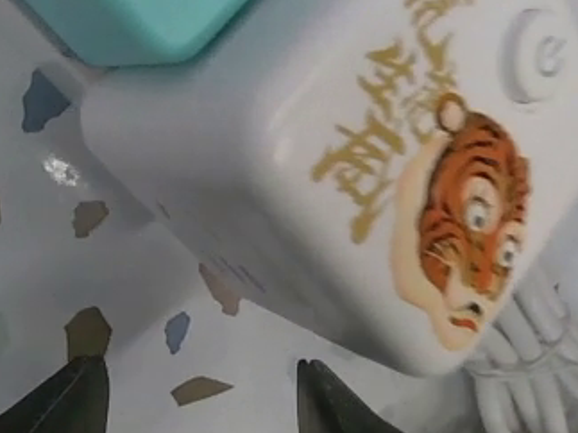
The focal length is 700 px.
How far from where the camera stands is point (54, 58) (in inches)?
5.98

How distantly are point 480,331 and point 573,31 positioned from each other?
45mm

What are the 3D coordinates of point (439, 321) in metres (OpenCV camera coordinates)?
(0.021, 0.015, 0.098)

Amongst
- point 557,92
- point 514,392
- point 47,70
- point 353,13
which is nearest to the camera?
point 353,13

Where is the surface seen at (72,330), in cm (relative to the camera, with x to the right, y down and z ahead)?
(-5.4, 2.8, 16.8)

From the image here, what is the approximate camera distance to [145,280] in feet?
0.576

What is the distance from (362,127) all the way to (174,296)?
4.24 inches

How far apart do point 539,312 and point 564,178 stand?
4.52 inches

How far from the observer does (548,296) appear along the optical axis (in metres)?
0.222

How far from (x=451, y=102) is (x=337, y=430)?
48 millimetres

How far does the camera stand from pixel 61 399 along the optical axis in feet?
0.361

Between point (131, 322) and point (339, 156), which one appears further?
point (131, 322)

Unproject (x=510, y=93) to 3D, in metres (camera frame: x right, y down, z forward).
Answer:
(0.030, -0.017, 0.099)

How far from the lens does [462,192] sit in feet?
0.315

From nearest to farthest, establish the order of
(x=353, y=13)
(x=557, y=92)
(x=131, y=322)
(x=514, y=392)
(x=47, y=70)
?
(x=353, y=13), (x=557, y=92), (x=47, y=70), (x=131, y=322), (x=514, y=392)

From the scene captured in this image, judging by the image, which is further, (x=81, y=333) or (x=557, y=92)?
(x=81, y=333)

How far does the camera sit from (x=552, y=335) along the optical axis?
0.214 m

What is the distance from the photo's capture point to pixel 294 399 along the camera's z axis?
0.210m

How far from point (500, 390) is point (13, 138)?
0.541ft

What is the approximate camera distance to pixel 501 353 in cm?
21.5

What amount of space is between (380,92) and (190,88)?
0.025 metres

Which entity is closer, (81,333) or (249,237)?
(249,237)

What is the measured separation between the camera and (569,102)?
4.25 inches
